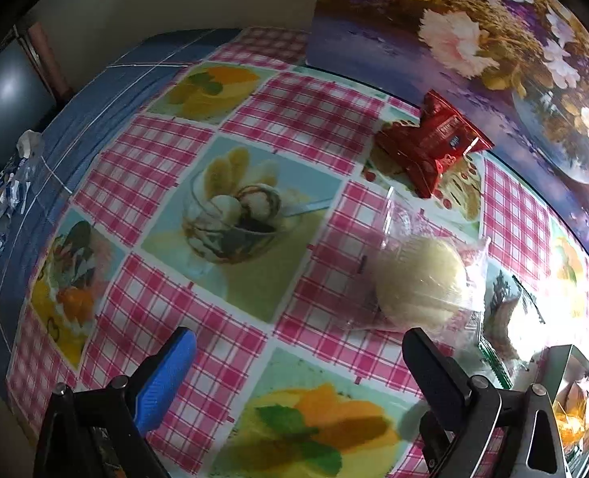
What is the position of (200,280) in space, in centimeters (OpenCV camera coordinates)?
(-6.2, 2.7, 15.4)

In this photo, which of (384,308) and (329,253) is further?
(329,253)

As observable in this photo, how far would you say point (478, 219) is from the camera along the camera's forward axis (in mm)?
173

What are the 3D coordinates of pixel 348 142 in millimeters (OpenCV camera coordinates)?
(46, -84, 197)

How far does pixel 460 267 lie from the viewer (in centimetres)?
11.8

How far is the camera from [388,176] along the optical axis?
0.18 meters

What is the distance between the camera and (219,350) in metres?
0.14

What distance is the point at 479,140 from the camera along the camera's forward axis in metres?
0.14

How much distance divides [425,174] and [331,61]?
0.585 feet

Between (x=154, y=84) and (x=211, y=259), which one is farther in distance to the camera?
(x=154, y=84)

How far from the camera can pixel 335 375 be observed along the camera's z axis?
0.13 m

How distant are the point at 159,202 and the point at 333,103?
0.605ft

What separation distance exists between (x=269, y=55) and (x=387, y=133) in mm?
205

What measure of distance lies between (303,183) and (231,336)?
0.12m

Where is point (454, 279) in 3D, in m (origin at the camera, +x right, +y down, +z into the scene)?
(0.089, 0.021, 0.116)

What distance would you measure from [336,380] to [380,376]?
2.8cm

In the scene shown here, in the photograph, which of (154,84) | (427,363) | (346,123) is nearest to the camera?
(427,363)

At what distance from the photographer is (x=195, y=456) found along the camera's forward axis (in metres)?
0.11

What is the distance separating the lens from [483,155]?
0.20 metres

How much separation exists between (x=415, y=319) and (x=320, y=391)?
0.07m

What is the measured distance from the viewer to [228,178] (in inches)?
7.19

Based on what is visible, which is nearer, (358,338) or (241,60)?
(358,338)

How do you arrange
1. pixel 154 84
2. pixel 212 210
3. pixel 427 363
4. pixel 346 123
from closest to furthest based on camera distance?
pixel 427 363, pixel 212 210, pixel 346 123, pixel 154 84
